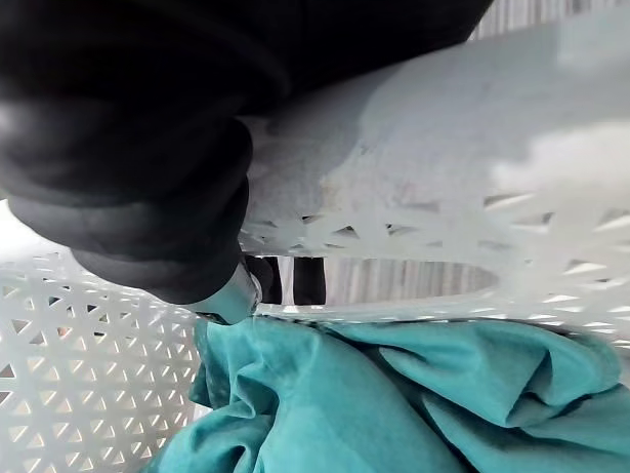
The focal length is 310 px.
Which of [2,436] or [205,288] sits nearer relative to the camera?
[205,288]

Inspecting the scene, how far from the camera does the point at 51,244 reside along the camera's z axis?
0.103 metres

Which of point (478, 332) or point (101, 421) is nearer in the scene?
point (478, 332)

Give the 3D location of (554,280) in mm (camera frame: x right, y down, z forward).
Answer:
(57, 11, 76)

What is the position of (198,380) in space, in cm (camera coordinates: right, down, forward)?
(-6.9, 8.5, 17.9)

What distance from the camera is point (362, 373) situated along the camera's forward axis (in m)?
0.114

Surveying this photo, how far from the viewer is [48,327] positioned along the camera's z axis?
141 millimetres

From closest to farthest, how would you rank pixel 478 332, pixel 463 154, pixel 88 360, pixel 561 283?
1. pixel 463 154
2. pixel 561 283
3. pixel 478 332
4. pixel 88 360

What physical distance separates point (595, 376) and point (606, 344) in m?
0.014

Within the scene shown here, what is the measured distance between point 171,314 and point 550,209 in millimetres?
192

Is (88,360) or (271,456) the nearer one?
(271,456)

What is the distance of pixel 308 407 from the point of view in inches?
4.36

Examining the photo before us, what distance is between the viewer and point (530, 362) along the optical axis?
3.87 inches

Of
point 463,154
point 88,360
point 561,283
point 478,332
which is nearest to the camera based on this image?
point 463,154

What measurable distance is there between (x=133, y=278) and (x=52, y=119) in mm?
31

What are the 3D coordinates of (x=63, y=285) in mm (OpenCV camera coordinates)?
(-122, 24, 145)

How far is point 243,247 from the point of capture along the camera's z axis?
0.094 m

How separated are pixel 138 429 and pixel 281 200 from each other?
0.184 meters

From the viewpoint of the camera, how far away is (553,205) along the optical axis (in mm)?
53

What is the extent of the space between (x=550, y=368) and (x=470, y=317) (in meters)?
0.027

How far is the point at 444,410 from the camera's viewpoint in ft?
0.343

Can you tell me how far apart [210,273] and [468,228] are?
5.4 cm

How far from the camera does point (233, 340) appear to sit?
0.150 meters
